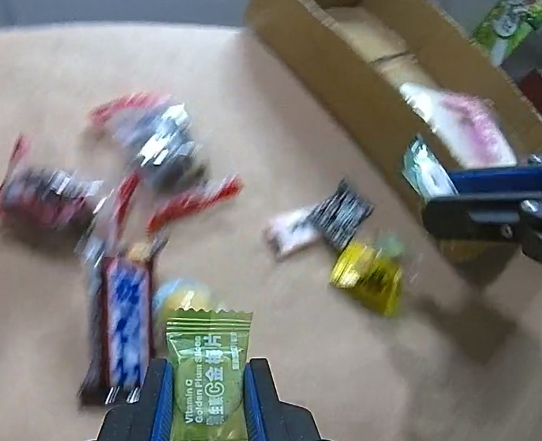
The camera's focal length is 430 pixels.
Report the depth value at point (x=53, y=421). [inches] 5.9
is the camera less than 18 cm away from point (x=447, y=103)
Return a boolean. false
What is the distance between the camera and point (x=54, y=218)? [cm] 16.7
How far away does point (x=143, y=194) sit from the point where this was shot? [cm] 21.4
